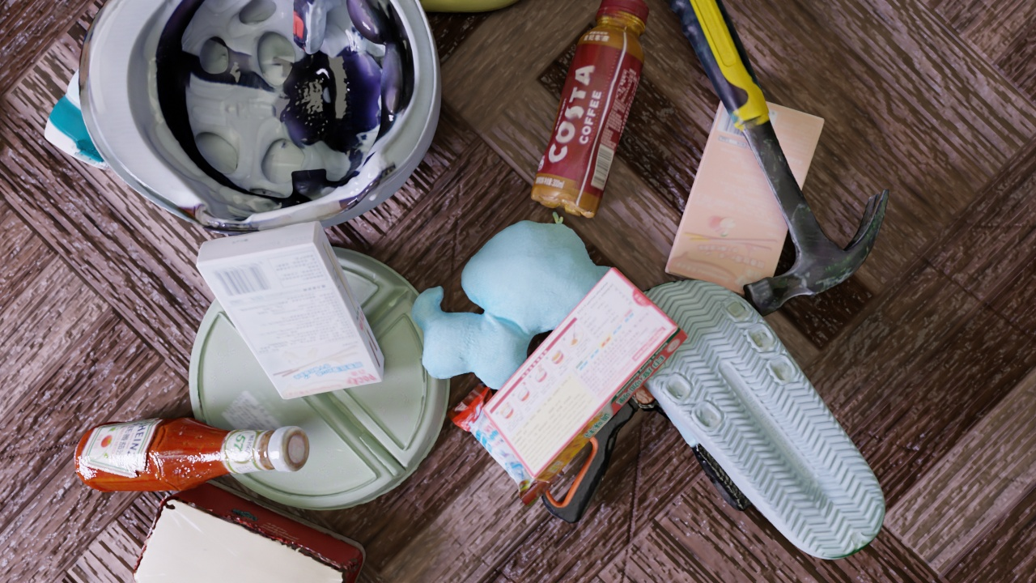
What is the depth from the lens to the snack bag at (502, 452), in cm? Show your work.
Edge pixels: (464, 397), (546, 490)
Actual size across the view ≈ 10.2 cm
Size in the image = √((546 − 464)² + (490 − 397)²) = 124 px
Focal length ≈ 740 px
Distance = focal length × actual size ÷ size in the image = 740 × 10.2 ÷ 124 = 60.9 cm
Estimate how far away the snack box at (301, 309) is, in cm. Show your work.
Edge pixels: (252, 232), (329, 391)
Actual size across the view ≈ 13.1 cm
Size in the image = √((329 − 252)² + (391 − 232)²) = 177 px
Distance = focal length × actual size ÷ size in the image = 740 × 13.1 ÷ 177 = 54.8 cm
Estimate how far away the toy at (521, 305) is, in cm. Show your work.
Edge pixels: (427, 372), (571, 228)
Actual size across the view ≈ 16.8 cm
Size in the image = √((571 − 427)² + (372 − 228)²) = 204 px
Distance = focal length × actual size ÷ size in the image = 740 × 16.8 ÷ 204 = 60.9 cm
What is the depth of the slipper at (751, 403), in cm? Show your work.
Edge pixels: (658, 286), (849, 554)
Actual size across the view ≈ 25.4 cm
Size in the image = √((849 − 658)² + (554 − 286)²) = 329 px
Distance = focal length × actual size ÷ size in the image = 740 × 25.4 ÷ 329 = 57.1 cm
